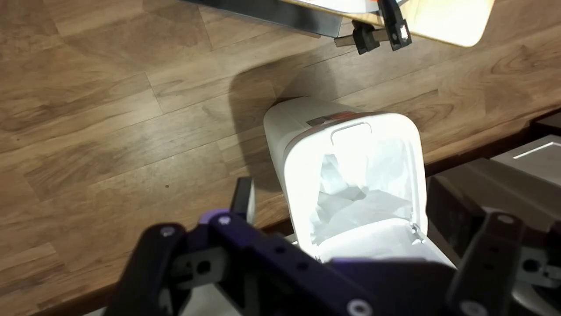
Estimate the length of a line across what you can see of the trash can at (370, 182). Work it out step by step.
True size ≈ 31.5 cm
Edges: (288, 205), (423, 169)
Size in the image = √((423 − 288)² + (205 − 169)²) = 140 px
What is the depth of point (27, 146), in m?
1.092
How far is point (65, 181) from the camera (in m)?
1.151
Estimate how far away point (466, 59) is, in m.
1.309
